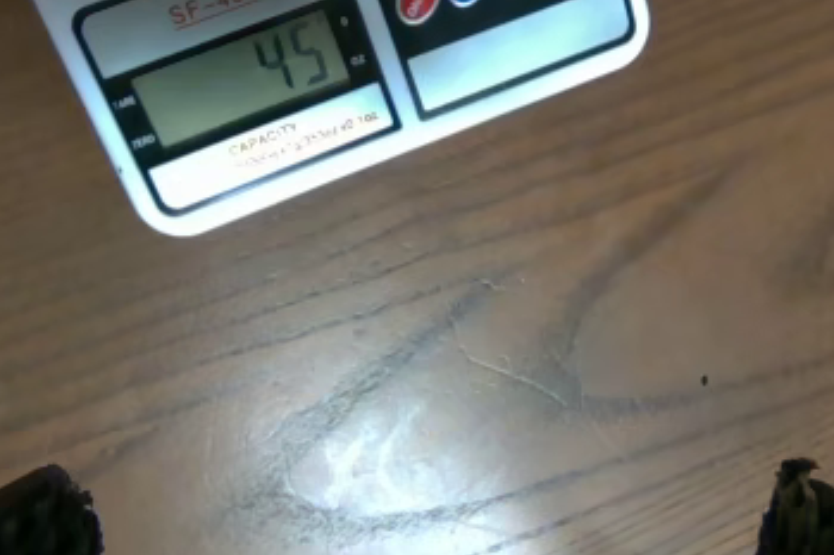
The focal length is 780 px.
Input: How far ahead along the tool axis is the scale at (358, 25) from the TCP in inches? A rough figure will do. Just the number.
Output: 5
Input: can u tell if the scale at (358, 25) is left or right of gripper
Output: left
